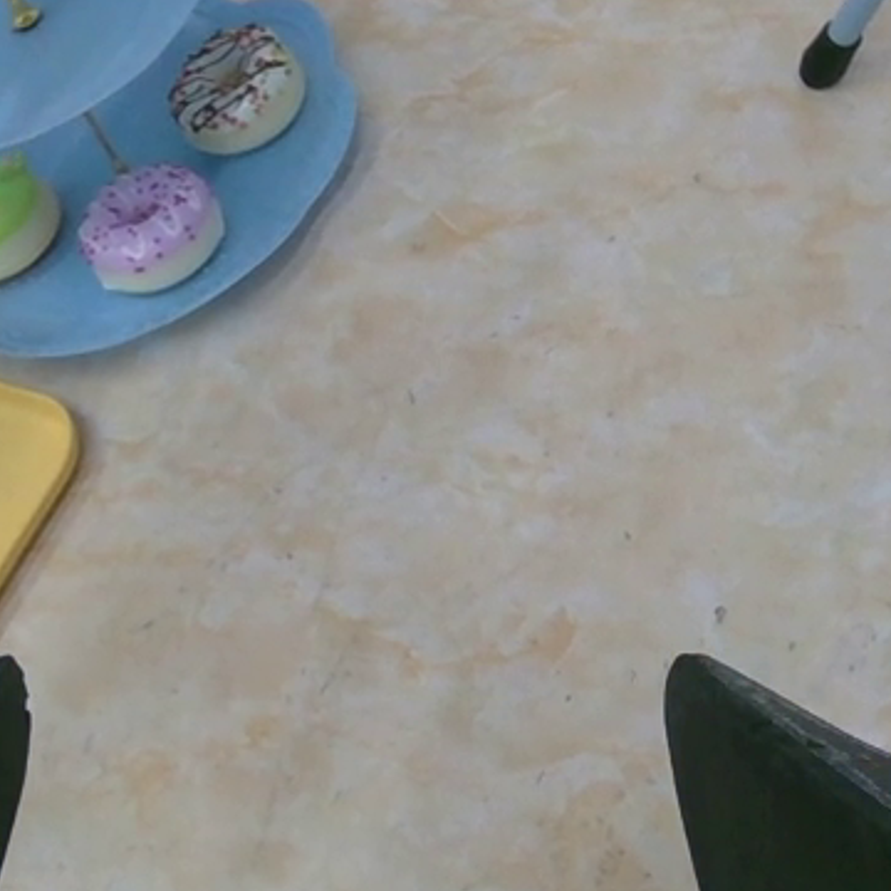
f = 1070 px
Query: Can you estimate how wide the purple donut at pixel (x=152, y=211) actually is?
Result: approximately 64 millimeters
